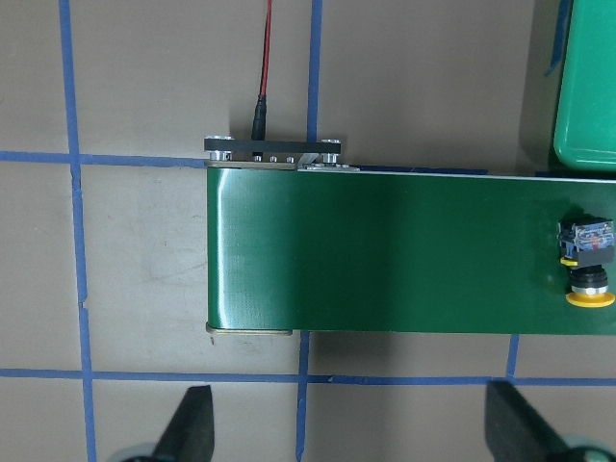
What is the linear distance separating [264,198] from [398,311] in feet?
0.540

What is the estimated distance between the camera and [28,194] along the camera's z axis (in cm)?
46.0

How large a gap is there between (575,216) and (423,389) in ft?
0.830

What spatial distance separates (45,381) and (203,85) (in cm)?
37.4

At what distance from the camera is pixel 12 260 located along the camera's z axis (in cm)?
47.3

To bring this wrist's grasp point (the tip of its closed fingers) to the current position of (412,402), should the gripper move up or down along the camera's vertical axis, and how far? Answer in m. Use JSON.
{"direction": "down", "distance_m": 0.143}

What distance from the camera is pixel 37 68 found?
1.430 ft

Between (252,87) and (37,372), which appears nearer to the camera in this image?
(252,87)

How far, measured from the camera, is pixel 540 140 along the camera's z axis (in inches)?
18.48

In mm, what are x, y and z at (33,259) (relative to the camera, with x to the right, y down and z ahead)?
(-295, 28, 474)

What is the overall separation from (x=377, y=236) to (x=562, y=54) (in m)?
0.272

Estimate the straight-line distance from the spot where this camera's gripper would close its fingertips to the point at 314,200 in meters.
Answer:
0.256

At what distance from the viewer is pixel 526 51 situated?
0.452 meters

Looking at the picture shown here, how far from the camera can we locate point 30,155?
1.485 feet

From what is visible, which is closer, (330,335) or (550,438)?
(550,438)

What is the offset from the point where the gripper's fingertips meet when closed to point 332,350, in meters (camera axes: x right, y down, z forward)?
(0.013, 0.077, 0.348)

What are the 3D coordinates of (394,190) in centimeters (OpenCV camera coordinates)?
(7.5, -3.9, 40.2)

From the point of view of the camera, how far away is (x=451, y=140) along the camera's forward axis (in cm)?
46.6

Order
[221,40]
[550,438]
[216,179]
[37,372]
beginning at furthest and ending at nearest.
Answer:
[37,372] → [221,40] → [216,179] → [550,438]

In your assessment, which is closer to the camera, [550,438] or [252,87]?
[550,438]

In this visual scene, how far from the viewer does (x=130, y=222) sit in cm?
47.0

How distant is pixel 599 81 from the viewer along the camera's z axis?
45.8 centimetres

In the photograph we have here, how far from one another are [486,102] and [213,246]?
31.2 centimetres

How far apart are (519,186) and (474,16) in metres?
0.178

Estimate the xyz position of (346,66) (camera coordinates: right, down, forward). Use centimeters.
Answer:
(3.7, -16.6, 44.7)

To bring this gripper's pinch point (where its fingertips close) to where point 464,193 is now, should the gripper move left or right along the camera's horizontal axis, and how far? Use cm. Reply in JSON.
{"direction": "right", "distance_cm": 12.7}

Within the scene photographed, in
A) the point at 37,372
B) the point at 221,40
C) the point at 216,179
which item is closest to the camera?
the point at 216,179
